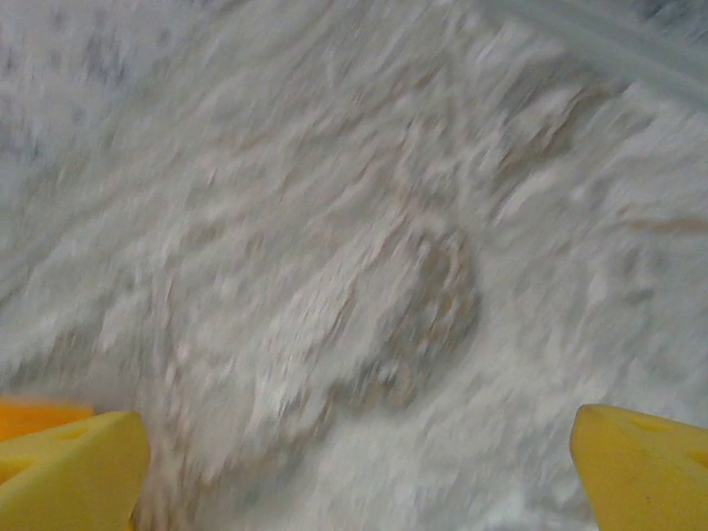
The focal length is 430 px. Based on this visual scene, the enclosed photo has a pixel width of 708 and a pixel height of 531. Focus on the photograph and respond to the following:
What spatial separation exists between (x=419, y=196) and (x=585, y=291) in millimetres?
107

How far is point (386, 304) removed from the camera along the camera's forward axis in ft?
0.810

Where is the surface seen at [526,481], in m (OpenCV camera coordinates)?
(0.076, 0.096, 0.190)

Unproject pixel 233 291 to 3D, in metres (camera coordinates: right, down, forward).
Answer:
(-0.082, 0.017, 0.291)

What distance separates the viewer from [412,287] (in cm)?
24.5

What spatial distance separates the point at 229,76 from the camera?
0.385m

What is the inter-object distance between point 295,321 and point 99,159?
0.952ft

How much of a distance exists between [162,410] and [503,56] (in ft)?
1.053

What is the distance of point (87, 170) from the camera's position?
1.350ft

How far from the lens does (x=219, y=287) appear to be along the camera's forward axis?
298mm

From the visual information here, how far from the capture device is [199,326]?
0.291 metres

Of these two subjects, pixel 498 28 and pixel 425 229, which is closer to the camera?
pixel 425 229

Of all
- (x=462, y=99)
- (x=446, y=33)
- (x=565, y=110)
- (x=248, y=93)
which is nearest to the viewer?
(x=565, y=110)

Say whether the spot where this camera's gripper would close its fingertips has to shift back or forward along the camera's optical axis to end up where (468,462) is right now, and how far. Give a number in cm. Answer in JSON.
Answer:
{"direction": "forward", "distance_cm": 10.8}

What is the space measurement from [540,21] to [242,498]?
346mm

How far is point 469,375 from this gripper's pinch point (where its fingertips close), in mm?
136

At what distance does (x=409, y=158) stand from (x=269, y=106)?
140 millimetres

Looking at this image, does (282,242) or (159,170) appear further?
(159,170)

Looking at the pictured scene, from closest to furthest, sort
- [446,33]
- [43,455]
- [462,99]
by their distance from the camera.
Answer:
[43,455] < [462,99] < [446,33]

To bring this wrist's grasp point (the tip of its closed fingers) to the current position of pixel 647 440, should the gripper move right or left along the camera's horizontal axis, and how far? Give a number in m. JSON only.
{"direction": "right", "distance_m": 0.048}

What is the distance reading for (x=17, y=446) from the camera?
0.074 meters

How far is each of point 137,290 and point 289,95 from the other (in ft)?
0.631

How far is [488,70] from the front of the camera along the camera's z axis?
0.283 metres

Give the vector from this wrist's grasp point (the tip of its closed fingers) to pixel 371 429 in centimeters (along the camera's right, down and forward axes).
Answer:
(0.7, 5.0, 13.0)

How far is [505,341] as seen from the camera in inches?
8.51

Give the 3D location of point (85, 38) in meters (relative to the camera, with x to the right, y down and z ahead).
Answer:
(-0.246, -0.208, 0.390)
